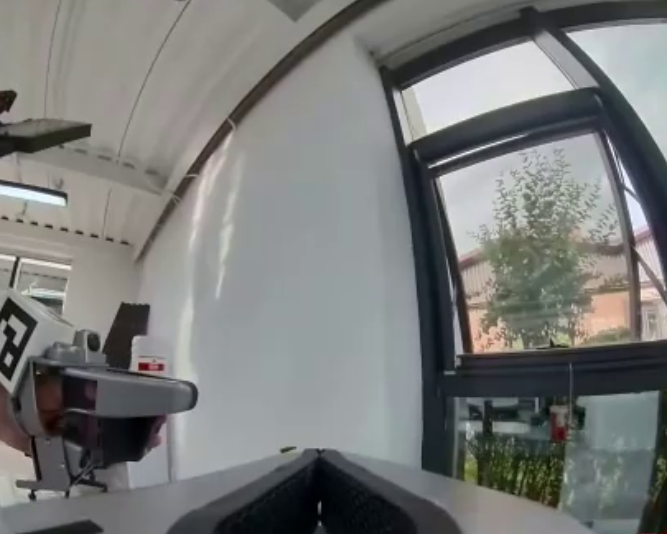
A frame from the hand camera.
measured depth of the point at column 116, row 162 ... 186 centimetres
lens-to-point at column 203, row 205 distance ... 165 centimetres
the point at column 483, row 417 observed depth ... 66 centimetres
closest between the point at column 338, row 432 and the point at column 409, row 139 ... The point at column 338, row 432
